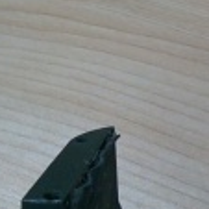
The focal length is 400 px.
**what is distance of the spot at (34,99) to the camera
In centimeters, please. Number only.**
18.1

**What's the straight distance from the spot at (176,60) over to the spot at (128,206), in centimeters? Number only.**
7.0

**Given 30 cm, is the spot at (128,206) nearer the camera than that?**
yes

